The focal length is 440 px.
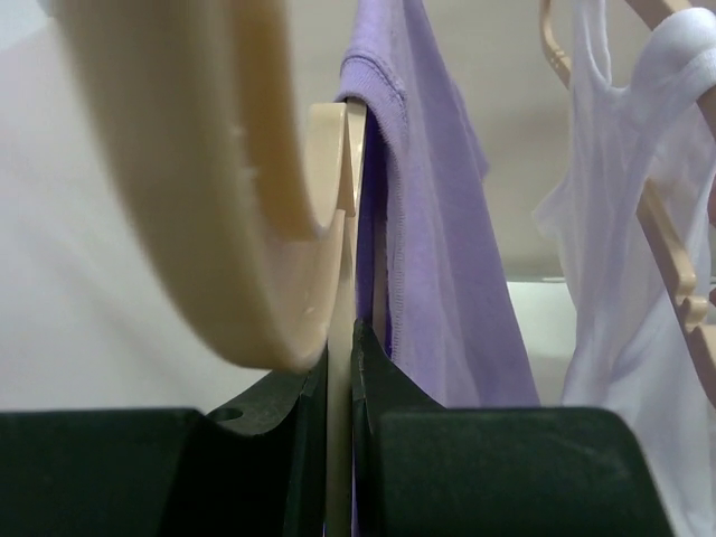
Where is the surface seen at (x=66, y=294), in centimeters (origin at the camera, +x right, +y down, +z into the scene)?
(-29.7, 2.3, 44.2)

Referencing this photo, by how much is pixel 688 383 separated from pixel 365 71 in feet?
0.972

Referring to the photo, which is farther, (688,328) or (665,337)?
(665,337)

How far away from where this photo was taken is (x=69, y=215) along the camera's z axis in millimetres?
444

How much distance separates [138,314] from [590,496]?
1.845 ft

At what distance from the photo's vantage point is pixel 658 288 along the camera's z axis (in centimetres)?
24.3

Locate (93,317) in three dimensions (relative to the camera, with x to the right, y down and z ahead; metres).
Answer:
(-0.285, 0.049, 0.468)

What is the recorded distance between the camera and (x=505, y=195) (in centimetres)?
67.0

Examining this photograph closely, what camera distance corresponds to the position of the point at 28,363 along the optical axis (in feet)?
1.352

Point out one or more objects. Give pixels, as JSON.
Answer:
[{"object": "hanger", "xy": [327, 157]}, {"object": "t-shirt", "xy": [436, 235]}]

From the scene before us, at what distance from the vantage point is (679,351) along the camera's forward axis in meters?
0.270

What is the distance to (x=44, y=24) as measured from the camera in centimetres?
42.1

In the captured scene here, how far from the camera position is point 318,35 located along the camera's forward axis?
1.946 ft

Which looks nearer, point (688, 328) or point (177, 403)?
point (688, 328)

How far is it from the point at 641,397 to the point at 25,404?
0.528 m

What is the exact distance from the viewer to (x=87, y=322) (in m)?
0.463

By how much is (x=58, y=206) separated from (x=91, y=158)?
0.208 ft

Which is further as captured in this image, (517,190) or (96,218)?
(517,190)
